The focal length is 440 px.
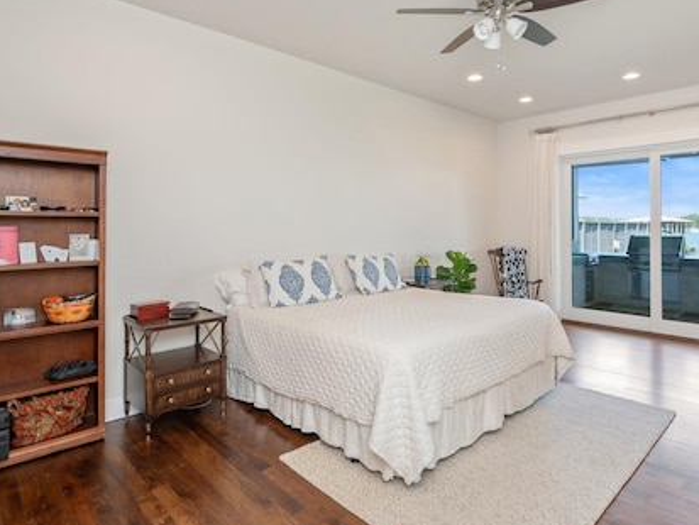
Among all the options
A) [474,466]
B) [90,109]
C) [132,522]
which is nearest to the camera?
[132,522]

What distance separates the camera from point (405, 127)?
5.06 meters

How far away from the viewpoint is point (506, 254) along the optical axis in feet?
18.7

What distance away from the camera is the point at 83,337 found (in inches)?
120

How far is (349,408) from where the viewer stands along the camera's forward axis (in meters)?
2.49

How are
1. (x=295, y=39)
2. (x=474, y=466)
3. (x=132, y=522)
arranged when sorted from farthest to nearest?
(x=295, y=39) > (x=474, y=466) > (x=132, y=522)

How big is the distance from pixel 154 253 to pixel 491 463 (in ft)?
8.63

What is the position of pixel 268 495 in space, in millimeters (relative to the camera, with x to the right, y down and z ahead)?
(-384, 1122, 2274)

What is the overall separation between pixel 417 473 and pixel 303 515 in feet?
1.90

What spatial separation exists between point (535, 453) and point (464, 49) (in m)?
3.16

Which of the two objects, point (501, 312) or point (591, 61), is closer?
point (501, 312)

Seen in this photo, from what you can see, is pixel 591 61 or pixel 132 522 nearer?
pixel 132 522

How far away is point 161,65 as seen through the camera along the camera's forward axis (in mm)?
3277

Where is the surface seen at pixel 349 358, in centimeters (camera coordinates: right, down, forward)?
(1, 52, 249)

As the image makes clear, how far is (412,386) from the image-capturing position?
7.47 ft

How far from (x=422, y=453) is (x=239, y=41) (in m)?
3.37

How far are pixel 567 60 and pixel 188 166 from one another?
3489 millimetres

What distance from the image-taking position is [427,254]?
544cm

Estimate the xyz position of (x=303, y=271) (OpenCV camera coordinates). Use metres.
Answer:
(-0.36, 0.06, 3.72)

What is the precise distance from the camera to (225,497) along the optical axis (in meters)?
2.27

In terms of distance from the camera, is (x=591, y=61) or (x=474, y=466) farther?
(x=591, y=61)

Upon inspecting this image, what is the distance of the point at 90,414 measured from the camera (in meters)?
2.99

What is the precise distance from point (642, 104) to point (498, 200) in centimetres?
218
